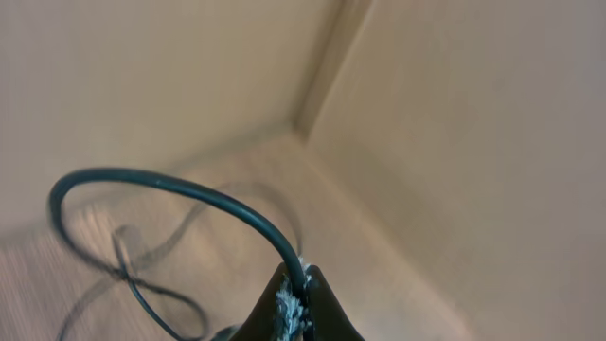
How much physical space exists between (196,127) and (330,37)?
0.269 metres

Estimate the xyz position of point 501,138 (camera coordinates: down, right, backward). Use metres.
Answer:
(-0.039, 0.241, -0.372)

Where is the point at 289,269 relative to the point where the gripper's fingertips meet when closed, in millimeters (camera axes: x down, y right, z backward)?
(-6, -3, 9)

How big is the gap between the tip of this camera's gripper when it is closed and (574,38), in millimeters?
360

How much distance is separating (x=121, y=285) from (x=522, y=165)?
0.535 meters

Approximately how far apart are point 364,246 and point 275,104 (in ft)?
1.036

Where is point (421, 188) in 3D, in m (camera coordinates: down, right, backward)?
(0.029, 0.187, -0.489)

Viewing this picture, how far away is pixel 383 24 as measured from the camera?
0.430 meters

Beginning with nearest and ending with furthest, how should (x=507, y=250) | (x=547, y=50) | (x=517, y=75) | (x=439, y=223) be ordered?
(x=547, y=50) → (x=517, y=75) → (x=507, y=250) → (x=439, y=223)

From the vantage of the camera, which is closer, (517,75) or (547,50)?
(547,50)

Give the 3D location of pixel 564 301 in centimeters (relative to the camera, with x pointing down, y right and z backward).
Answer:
(16.8, 33.5, -39.1)

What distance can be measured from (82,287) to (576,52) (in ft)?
2.036

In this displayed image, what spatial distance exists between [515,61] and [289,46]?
0.318 m

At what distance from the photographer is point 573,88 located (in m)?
0.304

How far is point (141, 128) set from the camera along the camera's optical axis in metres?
0.432

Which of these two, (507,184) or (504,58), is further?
(507,184)

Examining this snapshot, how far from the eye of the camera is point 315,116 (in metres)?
0.613

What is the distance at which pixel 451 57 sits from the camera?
0.380 m

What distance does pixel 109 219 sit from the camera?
459 mm

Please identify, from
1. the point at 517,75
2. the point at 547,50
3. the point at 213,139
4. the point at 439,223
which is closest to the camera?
the point at 547,50

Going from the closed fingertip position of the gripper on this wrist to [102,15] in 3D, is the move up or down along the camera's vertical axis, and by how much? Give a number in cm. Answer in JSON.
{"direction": "up", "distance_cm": 18.5}

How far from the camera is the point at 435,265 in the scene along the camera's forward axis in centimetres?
52.8

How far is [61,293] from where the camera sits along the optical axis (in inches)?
15.31

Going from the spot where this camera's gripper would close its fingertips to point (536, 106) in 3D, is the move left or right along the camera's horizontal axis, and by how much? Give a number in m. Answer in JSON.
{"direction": "right", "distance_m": 0.255}

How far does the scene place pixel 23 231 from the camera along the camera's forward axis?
1.376ft

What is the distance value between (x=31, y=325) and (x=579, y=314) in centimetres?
67.0

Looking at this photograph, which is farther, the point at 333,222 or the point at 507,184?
the point at 333,222
